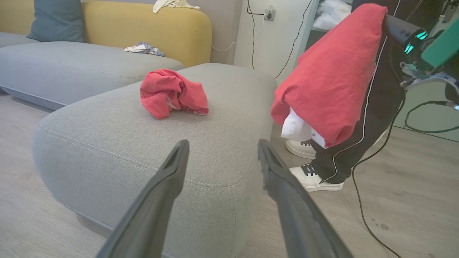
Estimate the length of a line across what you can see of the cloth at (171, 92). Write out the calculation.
True size: about 14.2 cm
Edge pixels: (140, 96), (203, 90)
Size in pixels = sqrt((203 - 140)^2 + (96 - 90)^2) = 63 px
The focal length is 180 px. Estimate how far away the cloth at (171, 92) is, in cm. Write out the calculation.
Depth = focal length * true size / size in pixels = 180 * 14.2 / 63 = 40.6 cm
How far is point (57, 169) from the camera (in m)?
0.373
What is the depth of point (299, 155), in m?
1.008
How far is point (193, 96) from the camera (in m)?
0.410
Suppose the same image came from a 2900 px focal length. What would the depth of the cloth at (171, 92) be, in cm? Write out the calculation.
Depth = focal length * true size / size in pixels = 2900 * 14.2 / 63 = 653.7 cm
